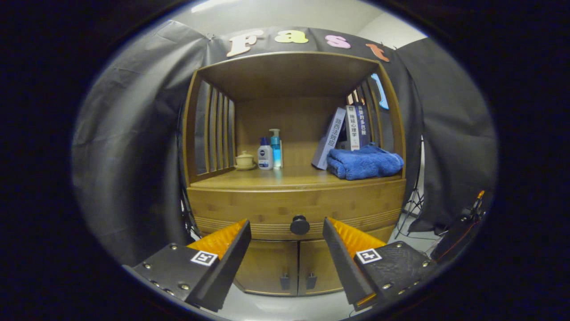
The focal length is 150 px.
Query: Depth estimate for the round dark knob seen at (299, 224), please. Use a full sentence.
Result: The round dark knob seen at (299, 224) has a depth from the camera of 0.242 m.
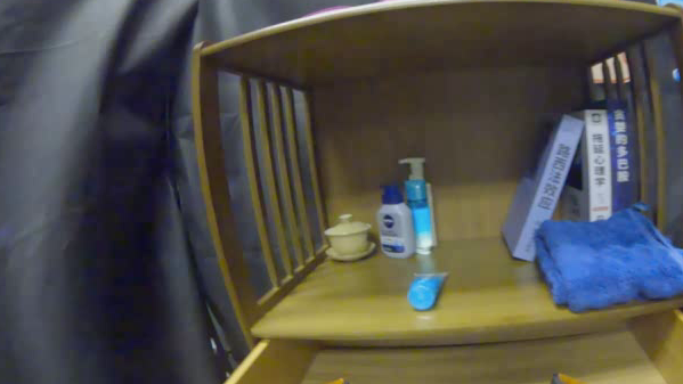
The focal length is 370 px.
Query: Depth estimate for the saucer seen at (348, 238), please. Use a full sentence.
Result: The saucer seen at (348, 238) has a depth from the camera of 0.637 m.
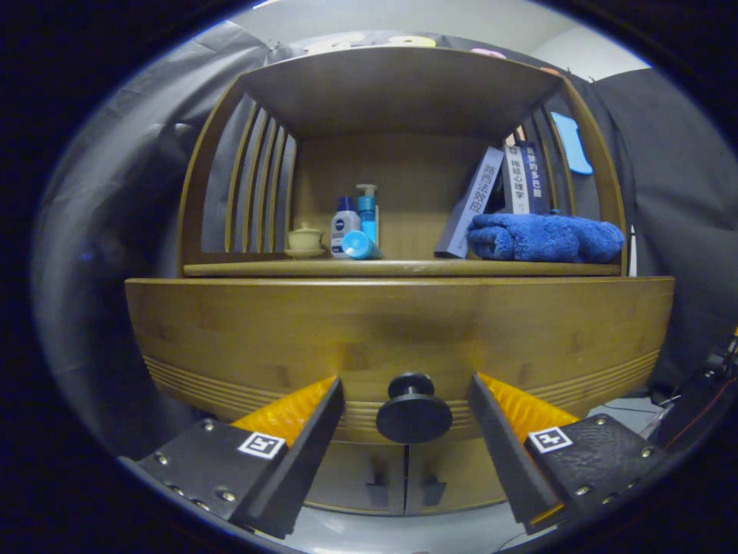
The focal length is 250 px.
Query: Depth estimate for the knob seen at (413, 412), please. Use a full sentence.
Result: The knob seen at (413, 412) has a depth from the camera of 0.114 m.
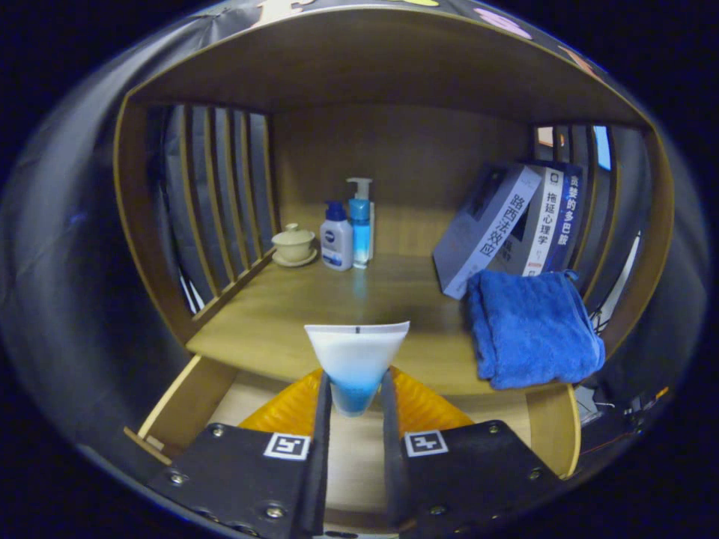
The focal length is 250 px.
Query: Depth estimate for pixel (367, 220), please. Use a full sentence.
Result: Pixel (367, 220) has a depth from the camera of 0.426 m.
